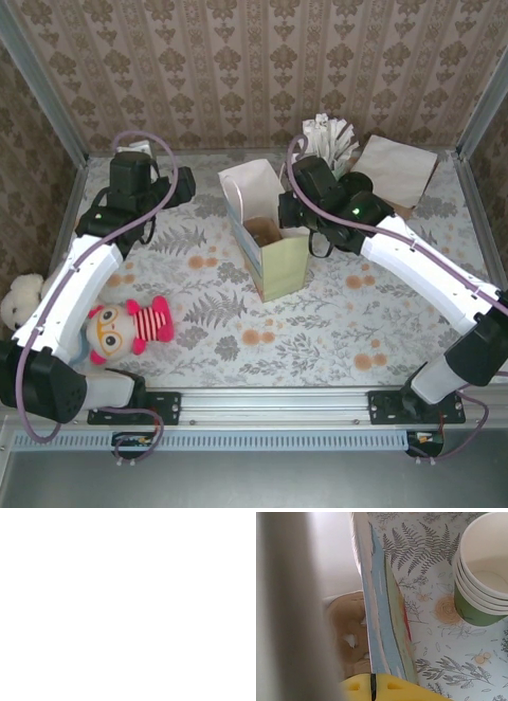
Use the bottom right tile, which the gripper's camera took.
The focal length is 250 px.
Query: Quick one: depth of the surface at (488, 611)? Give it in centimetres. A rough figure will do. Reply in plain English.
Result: From where the picture was taken, the surface at (488, 611) is about 26 centimetres away.
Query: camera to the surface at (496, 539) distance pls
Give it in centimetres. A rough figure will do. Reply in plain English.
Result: The surface at (496, 539) sits 25 centimetres from the camera.
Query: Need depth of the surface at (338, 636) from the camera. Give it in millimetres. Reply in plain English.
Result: The surface at (338, 636) sits 325 millimetres from the camera.
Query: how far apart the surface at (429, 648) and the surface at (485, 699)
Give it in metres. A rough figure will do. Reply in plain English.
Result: Between the surface at (429, 648) and the surface at (485, 699), the distance is 0.09 metres.
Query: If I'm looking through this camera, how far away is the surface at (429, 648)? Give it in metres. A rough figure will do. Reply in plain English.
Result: From where the picture was taken, the surface at (429, 648) is about 0.36 metres away.
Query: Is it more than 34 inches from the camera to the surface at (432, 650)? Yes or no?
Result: No.
